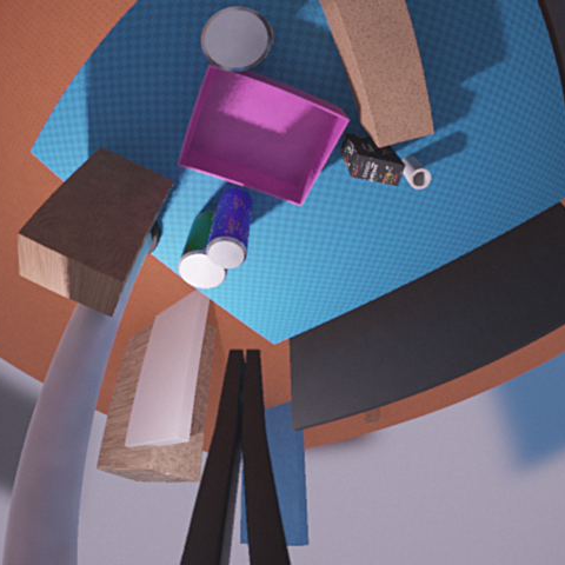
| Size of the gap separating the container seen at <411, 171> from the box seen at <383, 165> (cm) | 3.1 cm |
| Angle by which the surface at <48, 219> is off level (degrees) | 90° |
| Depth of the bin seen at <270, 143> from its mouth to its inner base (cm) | 5.5 cm |
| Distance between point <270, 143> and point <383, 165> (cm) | 16.3 cm |
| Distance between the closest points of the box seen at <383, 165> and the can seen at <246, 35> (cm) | 15.7 cm |
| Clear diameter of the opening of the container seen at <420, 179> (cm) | 2.5 cm |
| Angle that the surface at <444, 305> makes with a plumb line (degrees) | 0° |
